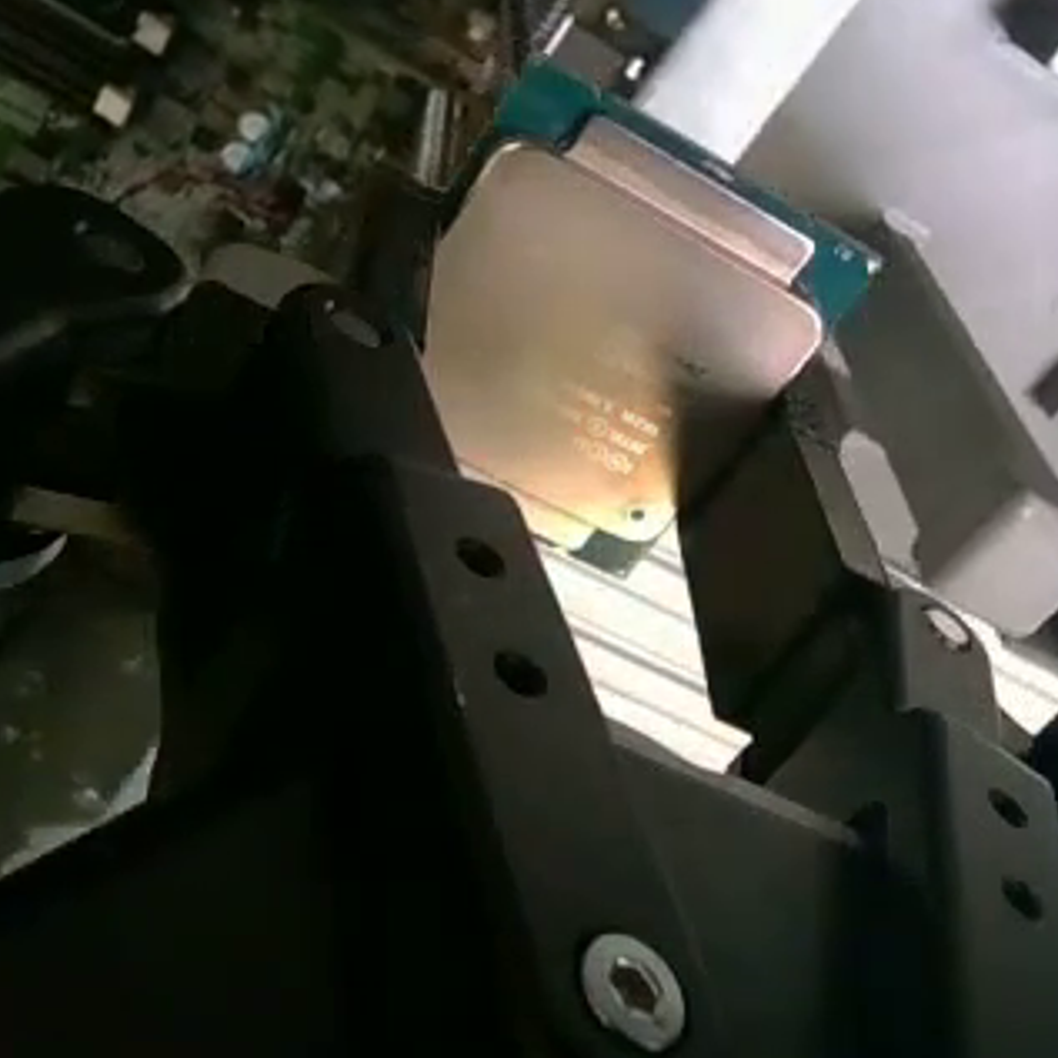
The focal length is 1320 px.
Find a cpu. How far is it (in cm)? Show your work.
Location: (619, 355)
Edges: (444, 233), (745, 419)
Apparent span = √((745 - 444)² + (419 - 233)²) = 354 px
Actual span ≈ 4.0 cm
Depth = focal length · actual span / apparent span = 1320 · 4.0 / 354 = 14.9 cm
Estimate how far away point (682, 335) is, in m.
0.14
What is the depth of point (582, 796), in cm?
7.2
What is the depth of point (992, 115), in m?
0.35
